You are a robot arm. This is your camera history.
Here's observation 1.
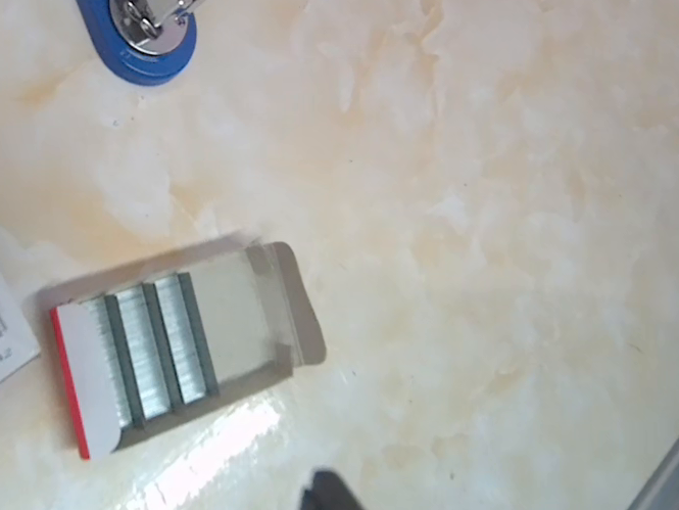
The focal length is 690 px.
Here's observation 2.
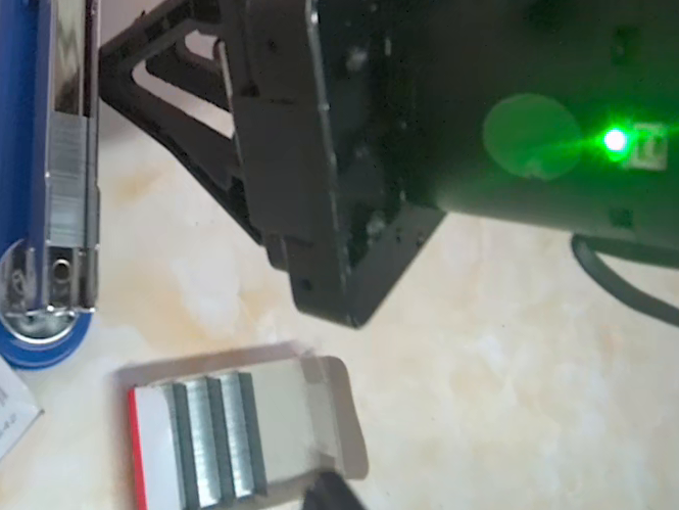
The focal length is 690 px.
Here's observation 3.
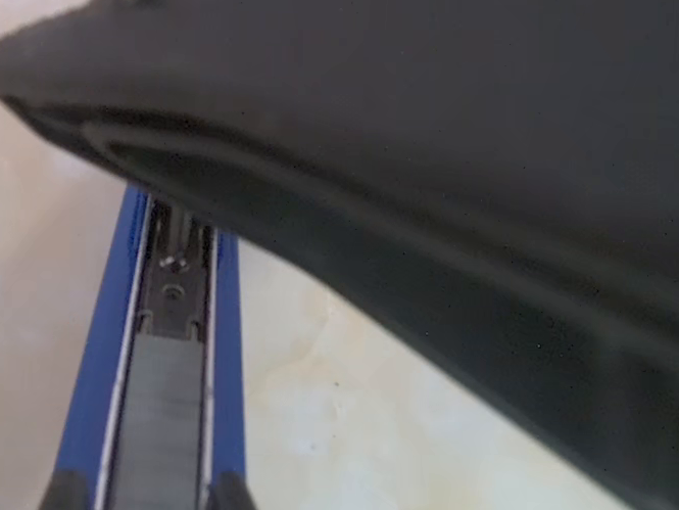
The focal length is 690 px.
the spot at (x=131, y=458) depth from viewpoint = 8.2 centimeters
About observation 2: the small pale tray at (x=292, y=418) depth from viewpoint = 25.6 centimeters
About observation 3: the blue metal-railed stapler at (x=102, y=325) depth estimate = 9.3 centimeters
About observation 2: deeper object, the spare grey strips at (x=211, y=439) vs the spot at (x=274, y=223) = the spare grey strips at (x=211, y=439)
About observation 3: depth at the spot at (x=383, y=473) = 20.7 centimeters
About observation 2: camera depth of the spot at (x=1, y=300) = 17.8 centimeters
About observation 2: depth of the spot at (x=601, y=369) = 38.3 centimeters
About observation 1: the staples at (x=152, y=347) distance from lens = 20.6 centimeters
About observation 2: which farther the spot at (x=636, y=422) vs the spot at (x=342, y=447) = the spot at (x=636, y=422)
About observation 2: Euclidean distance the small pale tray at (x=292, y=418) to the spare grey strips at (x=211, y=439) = 3.5 centimeters
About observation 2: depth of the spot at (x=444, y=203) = 14.8 centimeters
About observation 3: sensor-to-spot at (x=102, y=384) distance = 8.7 centimeters
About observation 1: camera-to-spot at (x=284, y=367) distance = 23.2 centimeters
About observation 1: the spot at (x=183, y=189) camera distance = 21.9 centimeters
